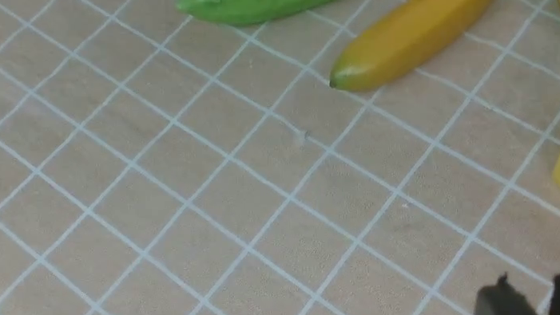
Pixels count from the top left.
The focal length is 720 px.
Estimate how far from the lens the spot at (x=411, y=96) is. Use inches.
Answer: 18.1 in
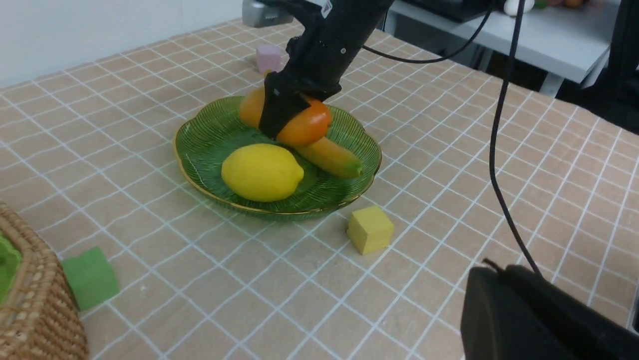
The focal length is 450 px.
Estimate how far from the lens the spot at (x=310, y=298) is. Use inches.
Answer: 17.0 in
